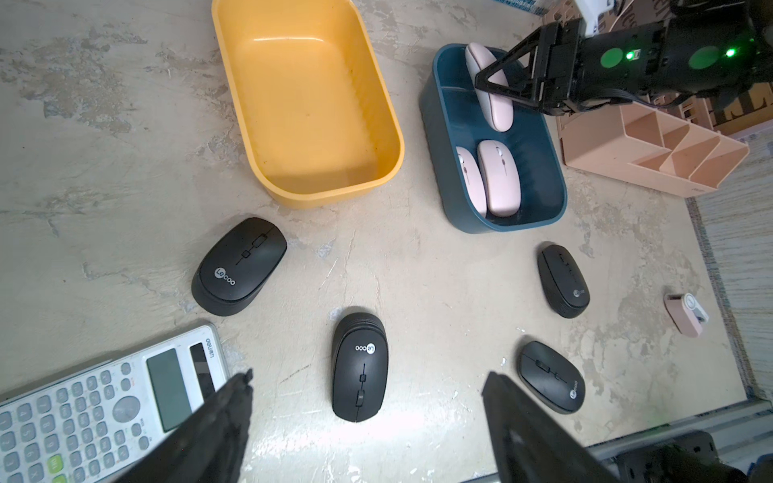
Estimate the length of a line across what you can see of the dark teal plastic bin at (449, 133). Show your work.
Actual span ~ 16.7 cm
Edge pixels: (430, 152), (545, 123)
Span in pixels = sqrt((545 - 430)**2 + (152 - 123)**2) = 119 px
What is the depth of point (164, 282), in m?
0.260
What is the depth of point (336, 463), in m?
0.267
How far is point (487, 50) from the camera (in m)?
0.348
